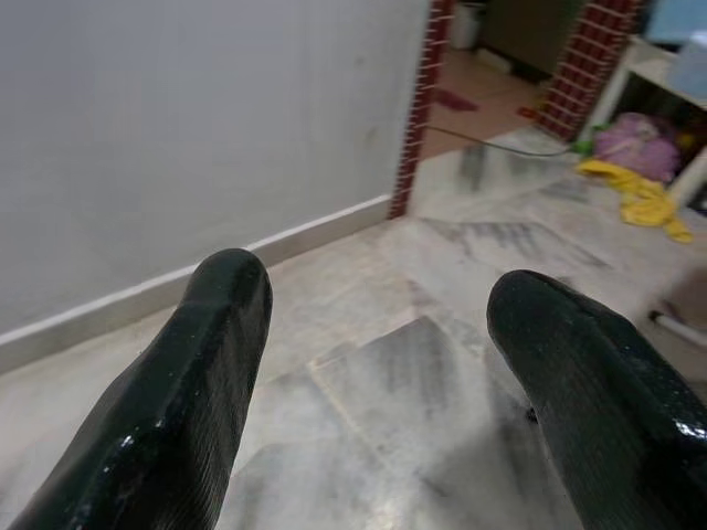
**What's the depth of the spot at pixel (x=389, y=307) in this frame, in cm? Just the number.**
105.4

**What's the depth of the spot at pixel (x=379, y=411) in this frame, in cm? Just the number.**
88.0

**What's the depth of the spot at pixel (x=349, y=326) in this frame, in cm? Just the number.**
100.4

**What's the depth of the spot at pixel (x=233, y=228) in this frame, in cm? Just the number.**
97.1

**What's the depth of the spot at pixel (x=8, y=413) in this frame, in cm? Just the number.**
79.2

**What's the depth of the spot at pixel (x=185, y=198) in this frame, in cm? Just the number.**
85.8

